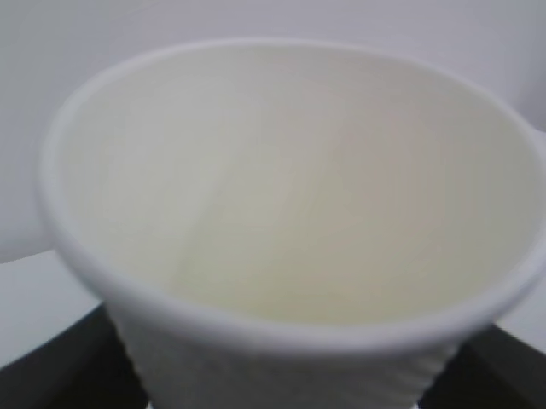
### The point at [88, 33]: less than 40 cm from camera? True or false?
true

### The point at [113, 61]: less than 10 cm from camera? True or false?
false

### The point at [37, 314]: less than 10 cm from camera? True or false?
false

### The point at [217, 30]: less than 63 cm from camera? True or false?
true

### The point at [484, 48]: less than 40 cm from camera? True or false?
false

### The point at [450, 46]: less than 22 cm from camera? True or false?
false

